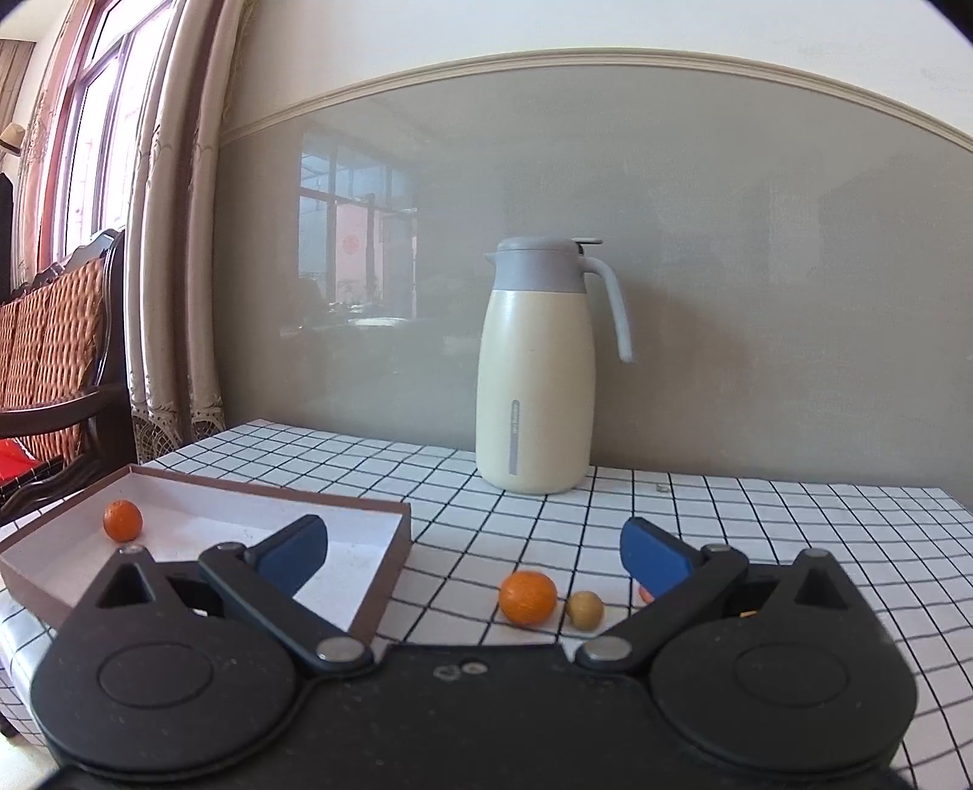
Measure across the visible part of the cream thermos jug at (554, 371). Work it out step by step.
Actual size ~ 26.6 cm
Endpoints: (547, 493), (562, 239)
Size in the image = sqrt((562 - 547)**2 + (493 - 239)**2) = 254 px
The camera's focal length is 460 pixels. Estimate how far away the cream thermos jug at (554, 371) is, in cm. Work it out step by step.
Distance from the camera = focal length * actual size / size in the image = 460 * 26.6 / 254 = 48.2 cm
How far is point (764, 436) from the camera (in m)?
0.501
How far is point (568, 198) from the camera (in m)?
0.521
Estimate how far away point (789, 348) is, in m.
0.468
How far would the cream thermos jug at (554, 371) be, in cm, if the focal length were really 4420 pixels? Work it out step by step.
Distance from the camera = focal length * actual size / size in the image = 4420 * 26.6 / 254 = 462.9 cm
